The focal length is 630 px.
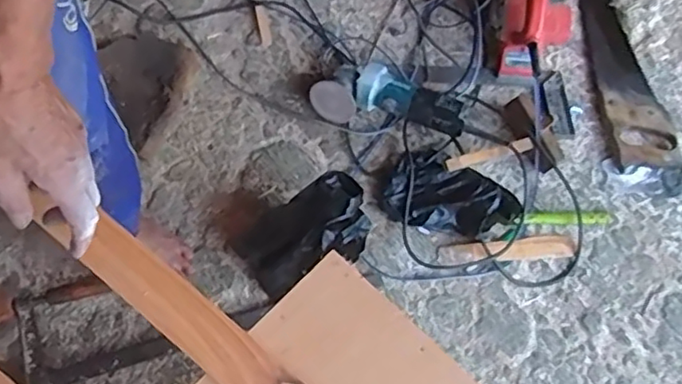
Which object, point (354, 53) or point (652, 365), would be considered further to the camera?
point (354, 53)

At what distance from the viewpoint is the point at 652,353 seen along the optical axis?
3.519ft

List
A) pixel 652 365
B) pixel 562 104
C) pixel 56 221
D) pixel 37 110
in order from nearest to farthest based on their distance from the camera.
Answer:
pixel 37 110 → pixel 56 221 → pixel 652 365 → pixel 562 104

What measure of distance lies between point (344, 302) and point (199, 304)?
0.130m

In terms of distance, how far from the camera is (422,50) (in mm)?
1231

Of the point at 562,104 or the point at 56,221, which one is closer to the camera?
the point at 56,221

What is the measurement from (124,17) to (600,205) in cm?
94.7

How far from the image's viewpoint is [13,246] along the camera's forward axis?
3.401ft

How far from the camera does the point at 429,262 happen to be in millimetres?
1086

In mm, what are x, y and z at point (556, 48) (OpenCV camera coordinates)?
(411, -275, 1255)

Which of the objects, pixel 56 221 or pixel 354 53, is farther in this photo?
pixel 354 53

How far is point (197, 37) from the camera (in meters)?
1.210

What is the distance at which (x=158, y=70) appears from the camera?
1.153m

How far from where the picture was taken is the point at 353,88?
3.736 feet

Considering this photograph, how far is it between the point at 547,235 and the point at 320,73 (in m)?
0.505

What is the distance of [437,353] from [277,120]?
68.6 centimetres

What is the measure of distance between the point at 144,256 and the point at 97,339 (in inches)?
20.91

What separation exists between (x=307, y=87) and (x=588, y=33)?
21.97 inches

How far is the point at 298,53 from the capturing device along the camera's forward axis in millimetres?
1217

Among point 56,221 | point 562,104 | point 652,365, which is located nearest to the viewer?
point 56,221

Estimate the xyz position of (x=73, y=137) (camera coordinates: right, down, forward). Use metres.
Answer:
(-0.210, -0.043, 0.481)

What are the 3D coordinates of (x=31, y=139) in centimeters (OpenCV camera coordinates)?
(-22.7, -3.9, 44.8)

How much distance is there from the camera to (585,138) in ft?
3.945
